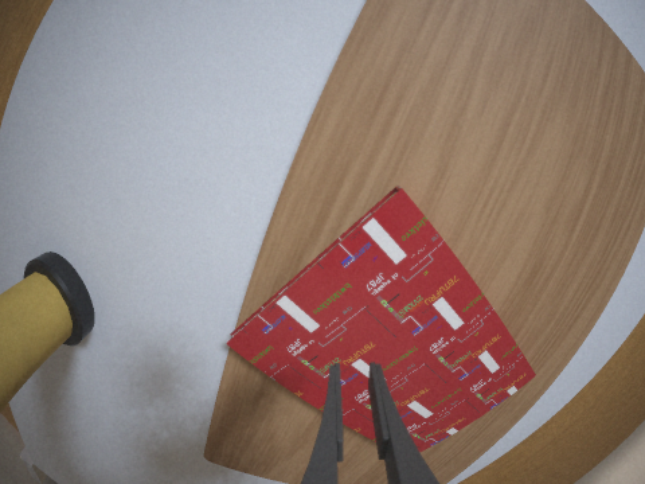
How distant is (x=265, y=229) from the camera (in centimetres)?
18.1

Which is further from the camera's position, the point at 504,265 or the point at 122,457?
the point at 122,457

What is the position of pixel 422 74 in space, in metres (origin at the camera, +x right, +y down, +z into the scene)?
(0.058, -0.098, 0.146)

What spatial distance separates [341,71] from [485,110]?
0.301 ft

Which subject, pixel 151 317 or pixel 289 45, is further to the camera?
pixel 151 317

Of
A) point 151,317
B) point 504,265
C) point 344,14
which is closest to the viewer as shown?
point 344,14

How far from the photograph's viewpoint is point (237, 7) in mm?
136

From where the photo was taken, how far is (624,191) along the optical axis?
16.0cm

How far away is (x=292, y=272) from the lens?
187 millimetres

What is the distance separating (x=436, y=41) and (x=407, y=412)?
27.7cm

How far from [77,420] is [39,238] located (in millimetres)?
311

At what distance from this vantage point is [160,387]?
0.766 ft

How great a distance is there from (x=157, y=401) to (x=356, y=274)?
0.250 metres

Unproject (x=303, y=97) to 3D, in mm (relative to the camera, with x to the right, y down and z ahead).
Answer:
(-12, -83, 155)

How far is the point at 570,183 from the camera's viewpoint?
0.531ft

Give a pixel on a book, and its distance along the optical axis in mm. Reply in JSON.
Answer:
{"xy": [390, 321], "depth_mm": 184}

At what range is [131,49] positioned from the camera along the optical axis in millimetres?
142

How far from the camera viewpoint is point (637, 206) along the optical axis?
0.163 meters
